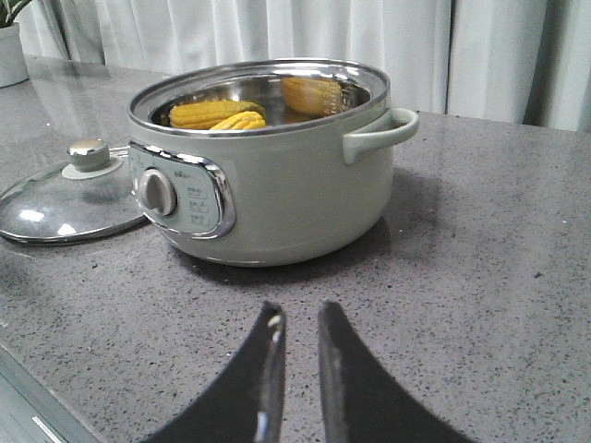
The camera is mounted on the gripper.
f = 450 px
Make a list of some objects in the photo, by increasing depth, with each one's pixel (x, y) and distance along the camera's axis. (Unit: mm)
1. gray slow cooker pot: [298, 187]; 344 mm
2. yellow corn cob: [318, 98]; 473 mm
3. yellow corn cob: [202, 114]; 481 mm
4. yellow corn cob: [247, 119]; 481 mm
5. glass pot lid: [87, 196]; 534 mm
6. white plant pot: [13, 66]; 1094 mm

